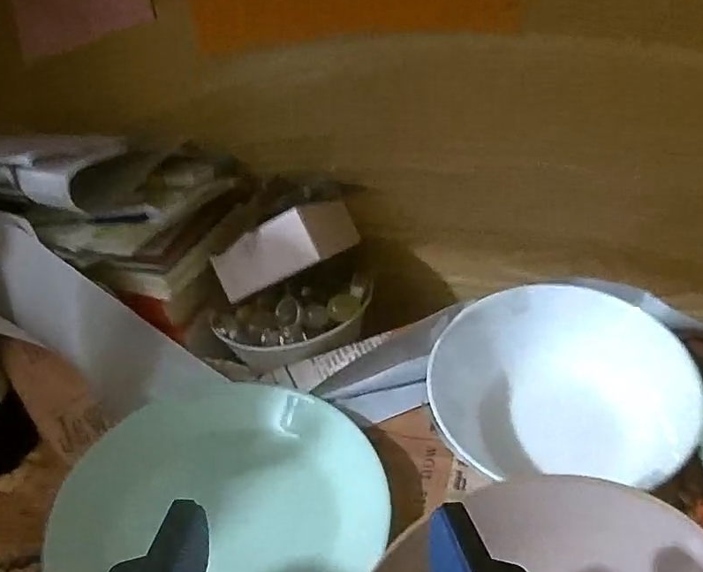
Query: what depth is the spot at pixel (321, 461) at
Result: 26.2 centimetres
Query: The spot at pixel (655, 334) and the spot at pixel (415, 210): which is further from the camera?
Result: The spot at pixel (415, 210)
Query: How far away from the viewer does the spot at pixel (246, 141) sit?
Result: 34.5 centimetres
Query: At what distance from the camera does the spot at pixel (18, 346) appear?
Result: 28.6 centimetres
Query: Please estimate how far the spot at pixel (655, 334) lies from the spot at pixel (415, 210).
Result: 15.7 centimetres
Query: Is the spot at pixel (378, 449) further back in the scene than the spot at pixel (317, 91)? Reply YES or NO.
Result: NO
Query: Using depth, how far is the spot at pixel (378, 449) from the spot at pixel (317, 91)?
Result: 20.6 centimetres
